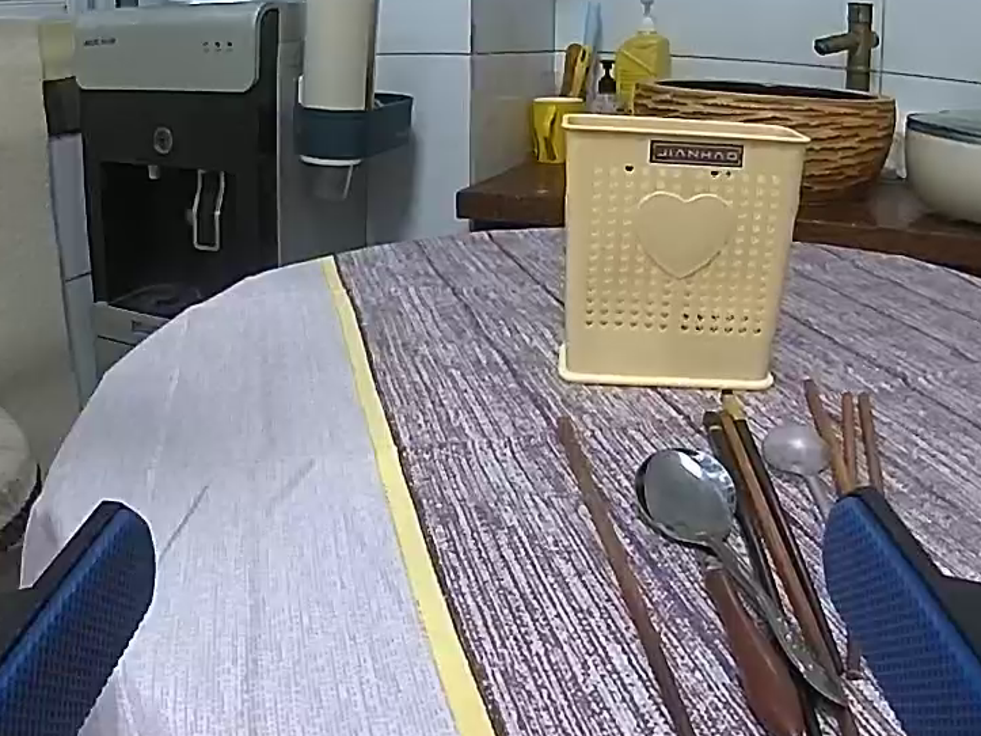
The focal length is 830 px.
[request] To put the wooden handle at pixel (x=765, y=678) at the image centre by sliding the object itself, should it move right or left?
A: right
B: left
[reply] B: left
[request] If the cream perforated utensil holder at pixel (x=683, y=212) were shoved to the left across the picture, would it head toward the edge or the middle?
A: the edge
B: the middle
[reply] B: the middle
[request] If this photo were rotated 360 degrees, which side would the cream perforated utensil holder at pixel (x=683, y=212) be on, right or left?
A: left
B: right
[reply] B: right
